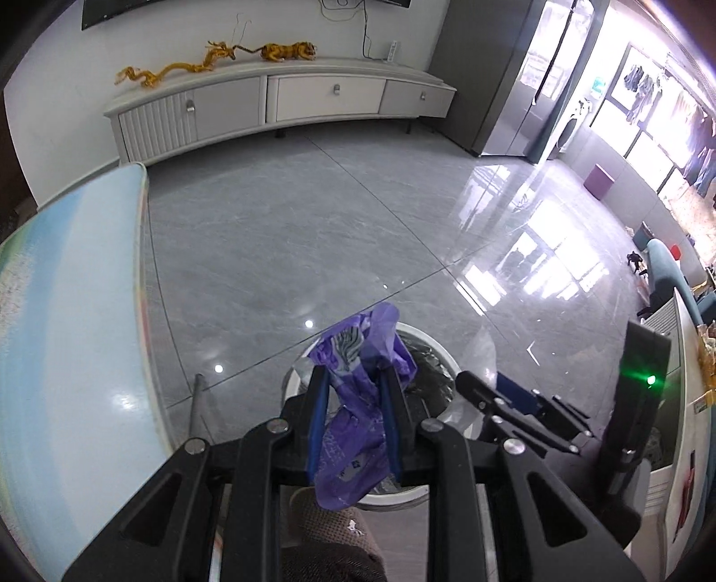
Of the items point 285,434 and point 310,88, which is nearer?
point 285,434

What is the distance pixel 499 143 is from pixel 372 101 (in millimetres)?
926

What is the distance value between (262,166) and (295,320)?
724mm

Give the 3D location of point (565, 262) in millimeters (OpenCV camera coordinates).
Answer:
(1072, -203, 1084)

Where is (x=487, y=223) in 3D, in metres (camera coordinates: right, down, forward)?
(0.580, -0.340, 1.061)

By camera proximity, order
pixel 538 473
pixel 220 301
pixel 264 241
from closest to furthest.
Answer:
pixel 538 473
pixel 220 301
pixel 264 241

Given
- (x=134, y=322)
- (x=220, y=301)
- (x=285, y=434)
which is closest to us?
(x=285, y=434)

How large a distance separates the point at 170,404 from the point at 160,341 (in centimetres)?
16.1

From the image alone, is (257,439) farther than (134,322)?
No

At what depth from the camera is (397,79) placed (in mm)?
1035

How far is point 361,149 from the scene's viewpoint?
46.87 inches

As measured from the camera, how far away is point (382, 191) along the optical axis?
3.315ft

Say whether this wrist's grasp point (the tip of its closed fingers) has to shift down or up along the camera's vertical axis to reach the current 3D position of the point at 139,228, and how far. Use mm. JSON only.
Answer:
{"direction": "up", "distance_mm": 91}

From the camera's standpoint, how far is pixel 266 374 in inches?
22.23

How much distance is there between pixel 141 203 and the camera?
0.561ft

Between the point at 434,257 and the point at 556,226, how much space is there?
108.5cm

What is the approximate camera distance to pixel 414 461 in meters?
0.066

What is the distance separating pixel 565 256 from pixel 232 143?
177.8cm

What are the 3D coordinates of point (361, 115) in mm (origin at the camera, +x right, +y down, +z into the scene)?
(37, -938, 1152)

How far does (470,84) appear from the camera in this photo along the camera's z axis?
116.4 centimetres

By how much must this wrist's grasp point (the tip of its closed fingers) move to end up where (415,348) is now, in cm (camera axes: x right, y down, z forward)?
(8.5, 3.0, 24.3)

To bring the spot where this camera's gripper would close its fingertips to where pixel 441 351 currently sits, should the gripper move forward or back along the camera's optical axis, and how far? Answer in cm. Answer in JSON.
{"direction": "forward", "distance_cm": 24.3}

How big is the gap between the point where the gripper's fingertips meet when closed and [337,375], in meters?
0.020

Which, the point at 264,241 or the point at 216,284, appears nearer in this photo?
the point at 216,284

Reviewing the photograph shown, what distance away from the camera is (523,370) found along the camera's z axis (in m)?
0.698

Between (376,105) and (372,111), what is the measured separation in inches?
1.42

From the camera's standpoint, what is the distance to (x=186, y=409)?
0.480 m
